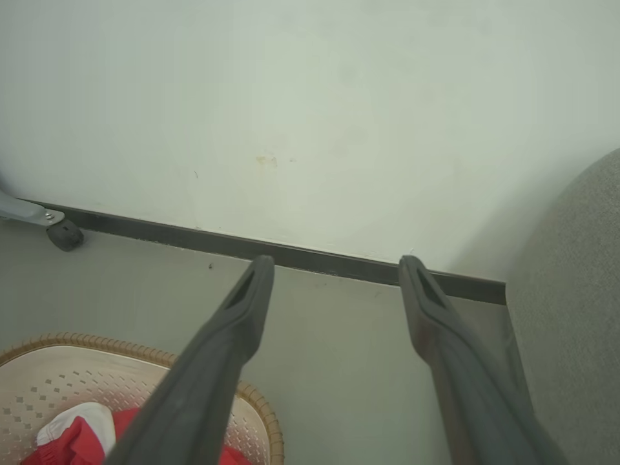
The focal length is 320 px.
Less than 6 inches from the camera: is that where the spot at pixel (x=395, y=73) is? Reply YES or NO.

NO

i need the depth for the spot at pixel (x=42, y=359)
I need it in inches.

12.4

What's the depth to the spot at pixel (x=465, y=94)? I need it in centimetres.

33.6

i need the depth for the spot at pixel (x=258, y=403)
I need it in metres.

0.250

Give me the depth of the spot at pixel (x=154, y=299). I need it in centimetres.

53.6

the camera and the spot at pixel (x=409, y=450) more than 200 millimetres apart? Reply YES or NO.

YES

